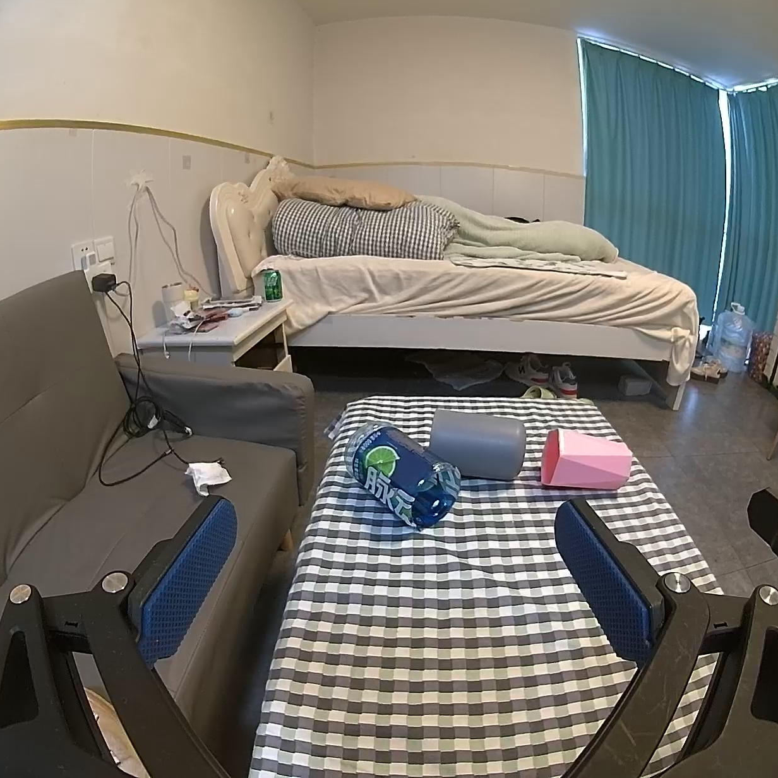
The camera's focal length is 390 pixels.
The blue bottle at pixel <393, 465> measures 2.6 inches across.
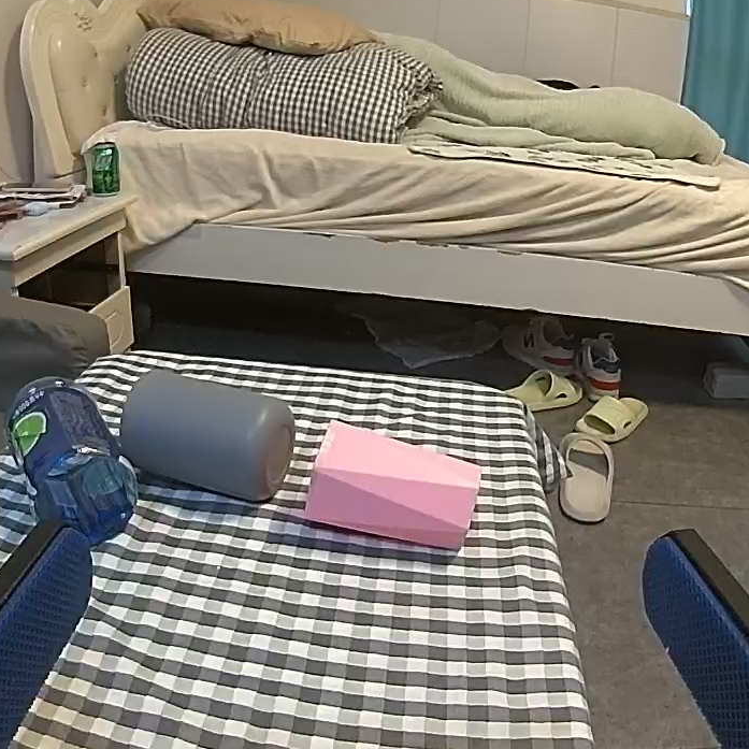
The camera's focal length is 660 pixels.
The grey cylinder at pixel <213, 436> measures 2.7 inches across.
